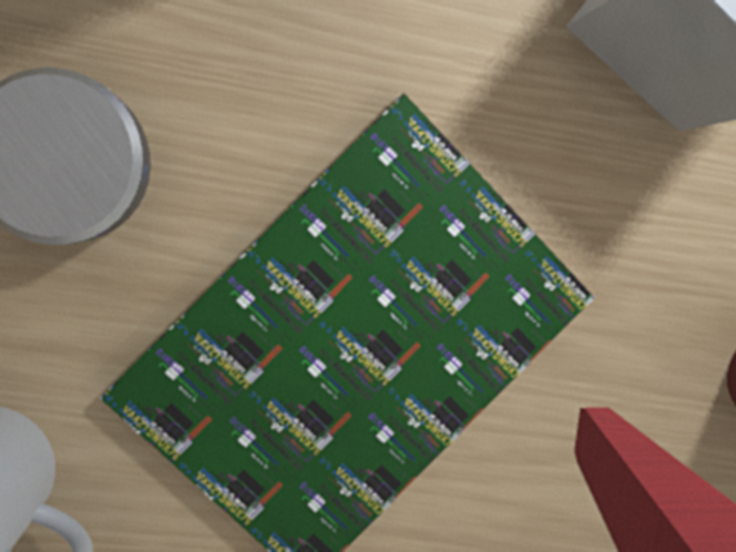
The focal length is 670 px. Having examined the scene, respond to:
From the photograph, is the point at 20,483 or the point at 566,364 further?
the point at 566,364

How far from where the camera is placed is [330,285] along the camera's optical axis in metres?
0.365

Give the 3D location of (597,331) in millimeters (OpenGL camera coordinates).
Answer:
(134, -33, -404)

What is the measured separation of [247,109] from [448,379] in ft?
0.610

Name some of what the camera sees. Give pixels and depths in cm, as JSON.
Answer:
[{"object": "book", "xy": [350, 341], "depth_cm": 37.0}, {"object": "can", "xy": [55, 157], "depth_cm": 31.2}]

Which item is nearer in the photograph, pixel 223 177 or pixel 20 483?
pixel 20 483

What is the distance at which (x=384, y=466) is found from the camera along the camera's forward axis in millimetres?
379

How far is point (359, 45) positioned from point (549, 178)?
0.431ft

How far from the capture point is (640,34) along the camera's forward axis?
346mm

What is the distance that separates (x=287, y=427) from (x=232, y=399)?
0.034 metres

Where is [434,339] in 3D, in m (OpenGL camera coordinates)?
(0.037, -0.036, -0.378)

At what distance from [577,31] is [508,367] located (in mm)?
191

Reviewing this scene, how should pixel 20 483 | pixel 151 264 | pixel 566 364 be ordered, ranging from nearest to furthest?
pixel 20 483, pixel 151 264, pixel 566 364

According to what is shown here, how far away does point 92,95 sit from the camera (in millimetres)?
313

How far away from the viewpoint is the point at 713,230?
411 mm

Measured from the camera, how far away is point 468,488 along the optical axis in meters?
0.400

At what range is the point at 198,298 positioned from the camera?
364 millimetres

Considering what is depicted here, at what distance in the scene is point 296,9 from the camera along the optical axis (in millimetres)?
359
